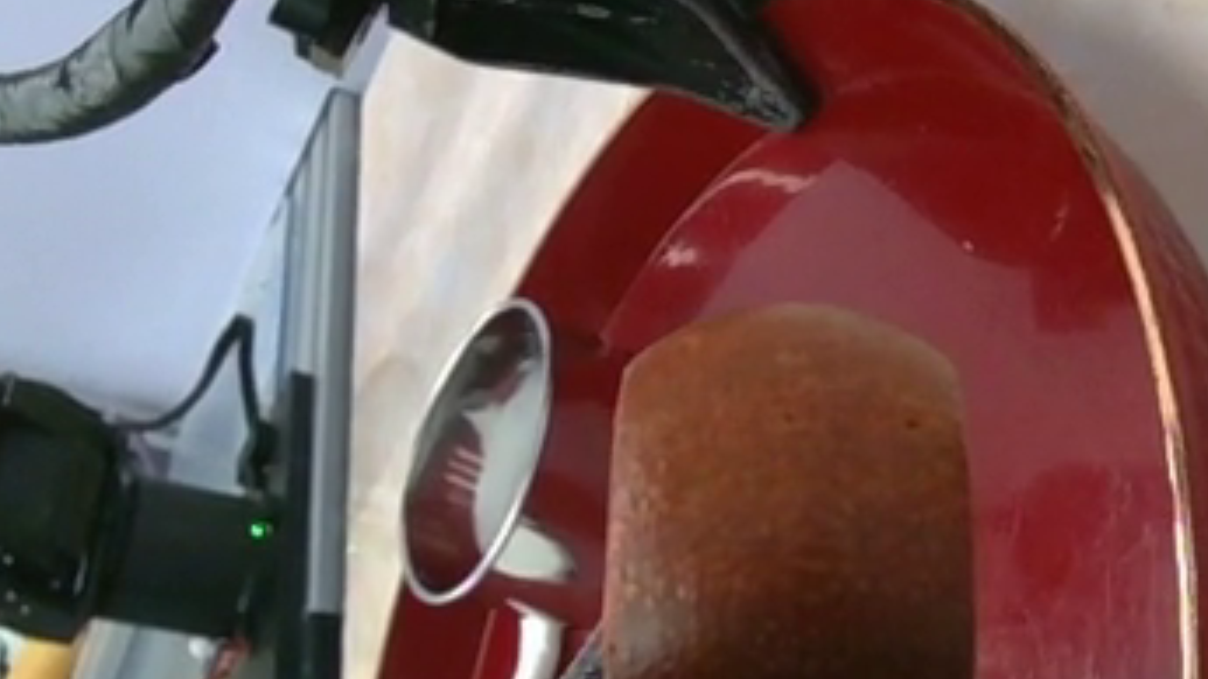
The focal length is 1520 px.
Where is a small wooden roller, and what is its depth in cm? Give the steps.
Location: (789, 456)
Opposite edges: (607, 675), (971, 675)
Apparent size = 971 - 607 = 364 px
Physical size ≈ 1.7 cm
Distance = focal length × physical size / apparent size = 1520 × 1.7 / 364 = 7.1 cm
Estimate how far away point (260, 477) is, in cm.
67.5
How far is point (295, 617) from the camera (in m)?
0.589
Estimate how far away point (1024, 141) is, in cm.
24.9
